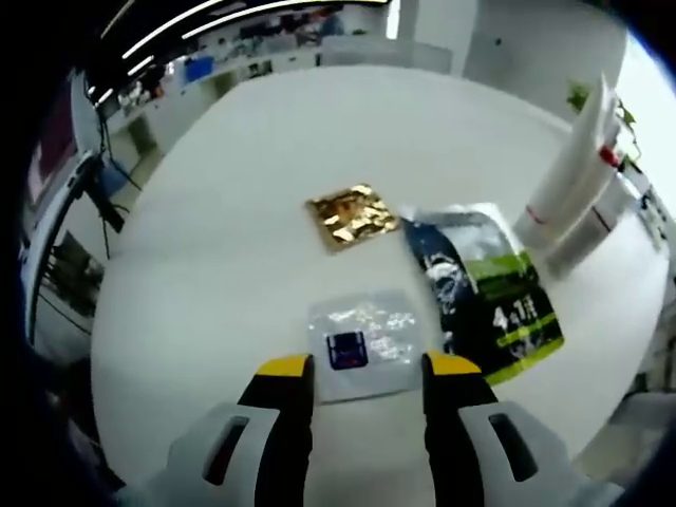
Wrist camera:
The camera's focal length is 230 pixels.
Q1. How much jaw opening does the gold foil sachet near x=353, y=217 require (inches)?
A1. 2.4 in

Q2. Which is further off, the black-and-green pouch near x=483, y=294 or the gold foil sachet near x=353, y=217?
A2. The gold foil sachet

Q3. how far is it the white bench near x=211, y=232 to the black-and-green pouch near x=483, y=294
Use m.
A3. 0.241 m

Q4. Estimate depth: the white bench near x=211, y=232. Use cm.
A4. 17.9 cm

